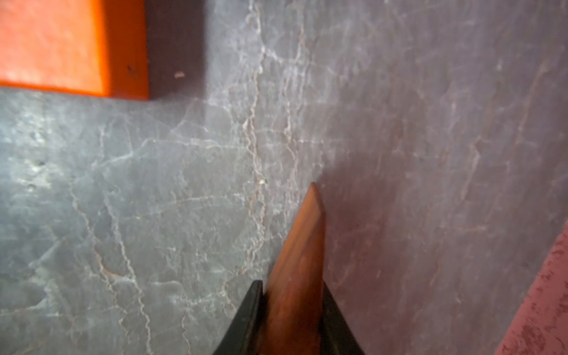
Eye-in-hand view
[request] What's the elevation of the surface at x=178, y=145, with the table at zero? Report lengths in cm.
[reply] 0.0 centimetres
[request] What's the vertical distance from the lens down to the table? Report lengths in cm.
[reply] 9.2 centimetres
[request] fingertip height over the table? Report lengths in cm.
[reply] 1.9 centimetres
